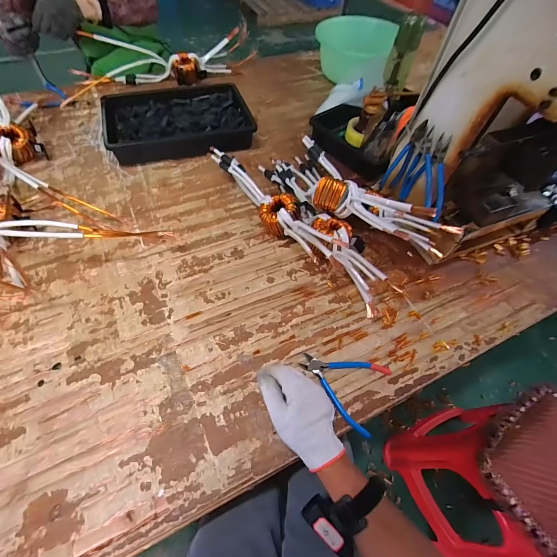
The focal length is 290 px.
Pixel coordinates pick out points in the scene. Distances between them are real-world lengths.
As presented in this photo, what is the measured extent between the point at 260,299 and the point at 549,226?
724 mm

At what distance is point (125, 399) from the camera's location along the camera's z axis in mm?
432

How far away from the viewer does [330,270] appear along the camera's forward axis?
60.9 centimetres

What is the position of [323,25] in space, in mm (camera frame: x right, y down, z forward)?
(156, -888, 1075)

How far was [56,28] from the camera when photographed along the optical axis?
82.3 cm

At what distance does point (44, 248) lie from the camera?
58.8 centimetres

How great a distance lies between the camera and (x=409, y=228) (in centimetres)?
67.3

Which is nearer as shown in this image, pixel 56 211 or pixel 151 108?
pixel 56 211

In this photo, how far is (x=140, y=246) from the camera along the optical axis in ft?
1.988

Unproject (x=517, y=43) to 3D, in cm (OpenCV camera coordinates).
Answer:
(32.4, -31.8, 42.1)

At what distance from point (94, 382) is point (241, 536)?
12.95 inches

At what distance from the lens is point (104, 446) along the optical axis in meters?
0.397

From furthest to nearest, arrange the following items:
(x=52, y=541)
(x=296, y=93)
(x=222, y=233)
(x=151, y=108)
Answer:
1. (x=296, y=93)
2. (x=151, y=108)
3. (x=222, y=233)
4. (x=52, y=541)

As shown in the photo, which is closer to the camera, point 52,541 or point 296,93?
point 52,541

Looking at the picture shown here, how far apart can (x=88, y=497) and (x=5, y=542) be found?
94 mm

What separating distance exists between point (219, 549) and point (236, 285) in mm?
411

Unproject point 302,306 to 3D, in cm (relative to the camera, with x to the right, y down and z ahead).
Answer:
(4.4, 5.4, 55.0)

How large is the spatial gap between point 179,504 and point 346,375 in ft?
0.996

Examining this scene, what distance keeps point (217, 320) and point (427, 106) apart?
0.556 m

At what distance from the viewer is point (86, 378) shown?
447mm

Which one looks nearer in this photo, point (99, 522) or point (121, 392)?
point (99, 522)

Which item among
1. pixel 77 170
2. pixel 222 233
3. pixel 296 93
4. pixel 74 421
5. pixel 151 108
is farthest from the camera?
pixel 296 93

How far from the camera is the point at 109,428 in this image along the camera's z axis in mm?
410
